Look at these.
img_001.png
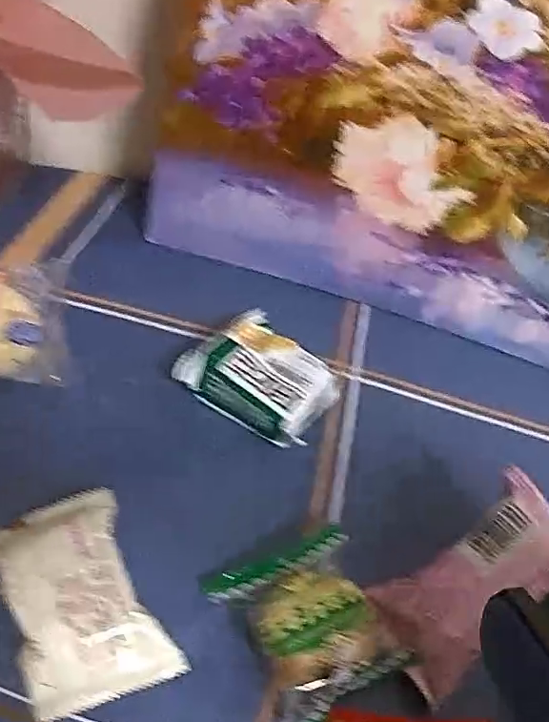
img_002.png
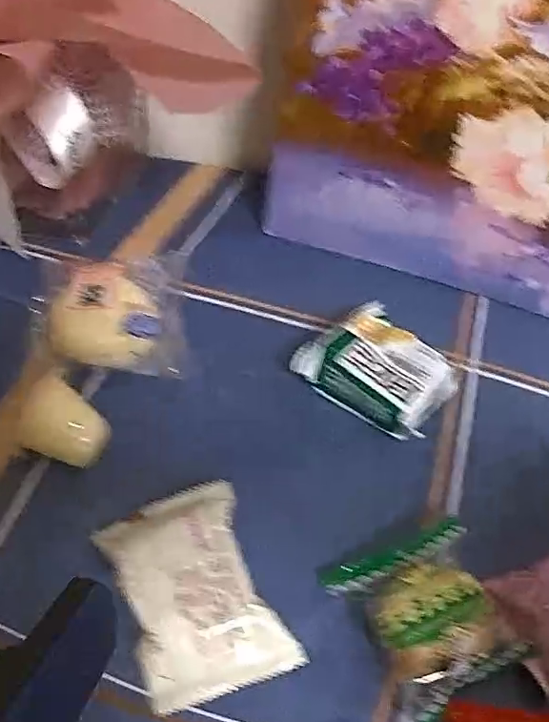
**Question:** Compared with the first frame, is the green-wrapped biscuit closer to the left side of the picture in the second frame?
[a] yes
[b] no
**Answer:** [b] no

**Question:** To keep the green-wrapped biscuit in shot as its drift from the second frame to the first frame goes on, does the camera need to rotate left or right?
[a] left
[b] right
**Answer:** [a] left

